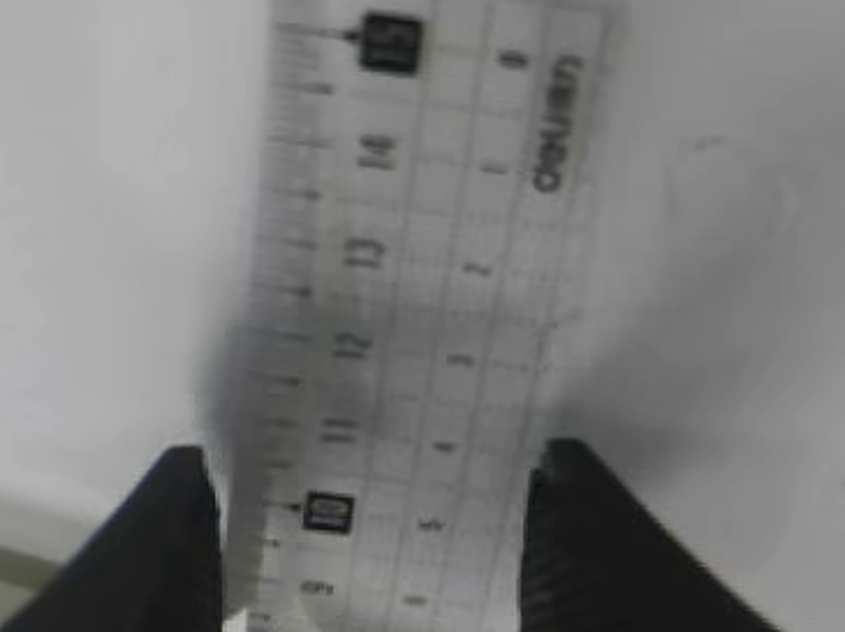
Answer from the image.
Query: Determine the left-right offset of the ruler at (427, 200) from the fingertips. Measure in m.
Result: 0.006 to the right
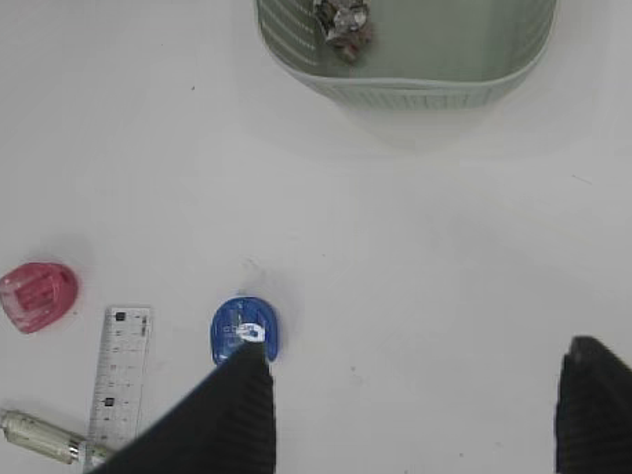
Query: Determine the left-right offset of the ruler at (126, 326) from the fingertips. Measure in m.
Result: 0.170 to the left
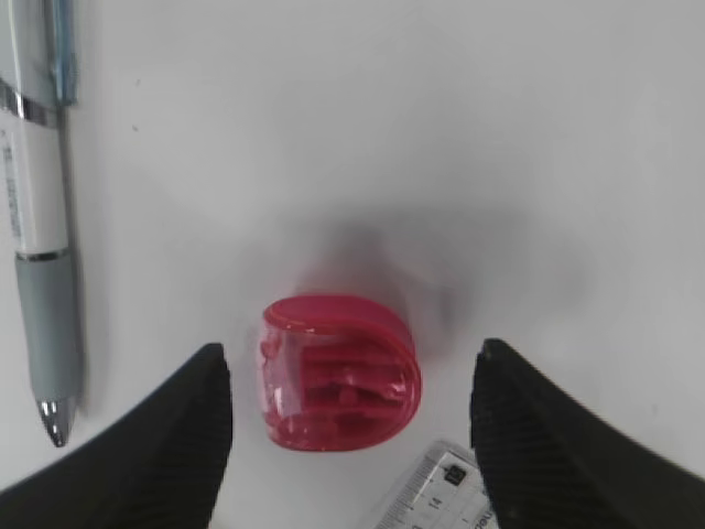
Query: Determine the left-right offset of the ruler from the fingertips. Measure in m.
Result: 0.026 to the right
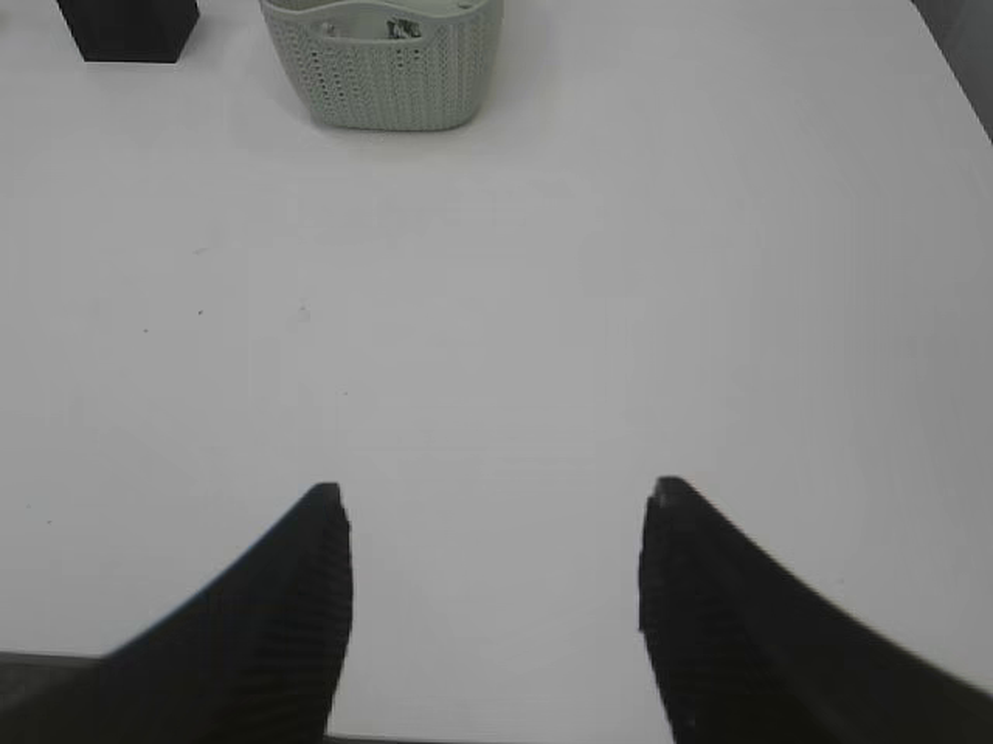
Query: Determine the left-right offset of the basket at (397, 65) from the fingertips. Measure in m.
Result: 0.051 to the left
